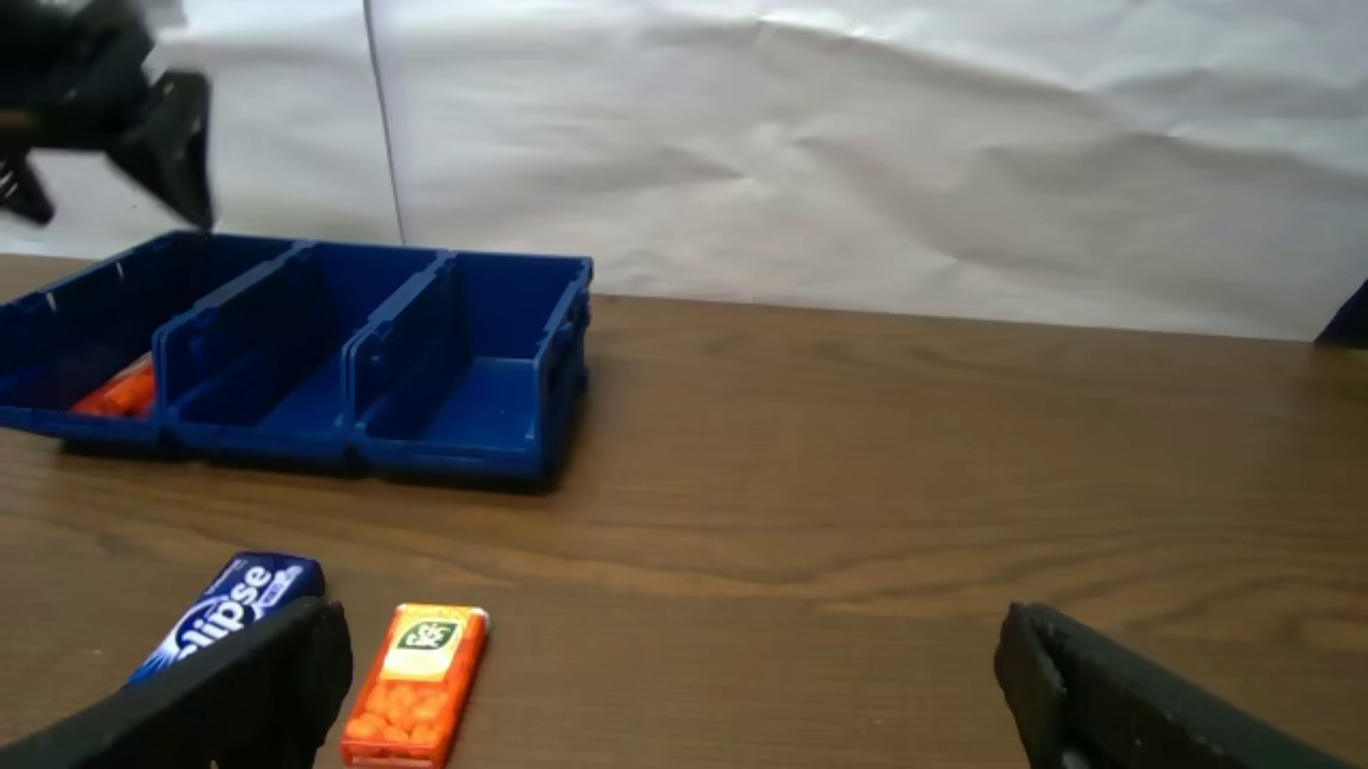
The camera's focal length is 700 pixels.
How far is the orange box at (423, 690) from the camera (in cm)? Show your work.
Real size ≈ 3.7 cm
Edge pixels: (370, 672), (462, 703)
Size in pixels = √((462 − 370)² + (703 − 672)²) = 97 px
Depth = focal length × real size ÷ size in pixels = 700 × 3.7 ÷ 97 = 26.7 cm
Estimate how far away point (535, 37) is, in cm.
51.2
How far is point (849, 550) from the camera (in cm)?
35.7
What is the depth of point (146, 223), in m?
0.61
